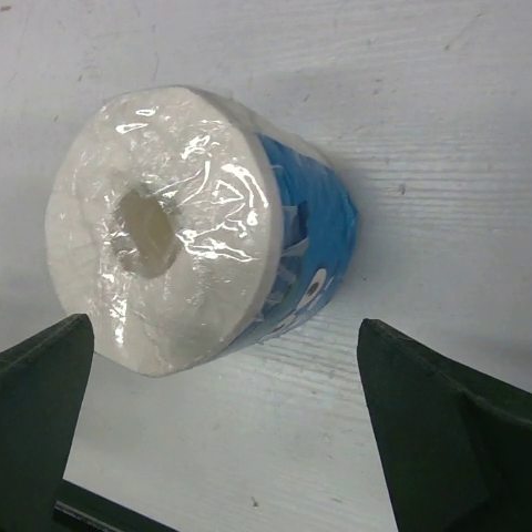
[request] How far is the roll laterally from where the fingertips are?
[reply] left: 0.7 cm
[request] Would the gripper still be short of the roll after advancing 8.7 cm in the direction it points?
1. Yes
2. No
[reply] 2
